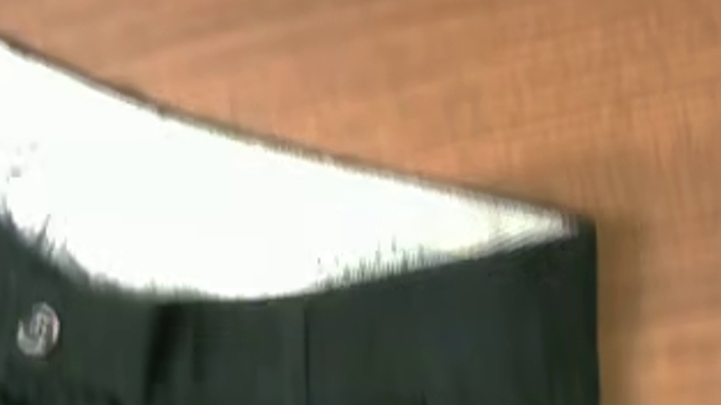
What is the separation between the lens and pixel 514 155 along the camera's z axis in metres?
0.248

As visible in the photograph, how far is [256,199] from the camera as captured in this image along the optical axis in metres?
0.282

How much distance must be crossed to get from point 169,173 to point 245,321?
65mm

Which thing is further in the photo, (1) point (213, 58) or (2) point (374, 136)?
(1) point (213, 58)

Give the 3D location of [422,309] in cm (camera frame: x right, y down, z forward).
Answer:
(2.2, 3.6, 25.1)

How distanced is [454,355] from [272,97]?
0.117 metres

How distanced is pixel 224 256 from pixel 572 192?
0.421 ft

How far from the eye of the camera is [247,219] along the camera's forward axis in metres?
0.283

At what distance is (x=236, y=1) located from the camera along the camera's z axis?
11.73 inches

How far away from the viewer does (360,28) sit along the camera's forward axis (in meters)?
0.276

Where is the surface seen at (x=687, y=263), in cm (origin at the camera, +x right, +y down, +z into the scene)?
(10.2, 1.9, 22.1)

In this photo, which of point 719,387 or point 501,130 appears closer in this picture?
point 719,387

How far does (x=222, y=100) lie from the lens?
0.964 ft

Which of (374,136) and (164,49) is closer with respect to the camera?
(374,136)

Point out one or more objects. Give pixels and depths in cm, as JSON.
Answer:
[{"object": "small round button", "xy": [38, 327], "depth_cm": 31.0}]

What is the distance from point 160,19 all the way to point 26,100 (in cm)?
6.7

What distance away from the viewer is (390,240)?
0.260m

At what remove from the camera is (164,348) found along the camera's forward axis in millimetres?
287
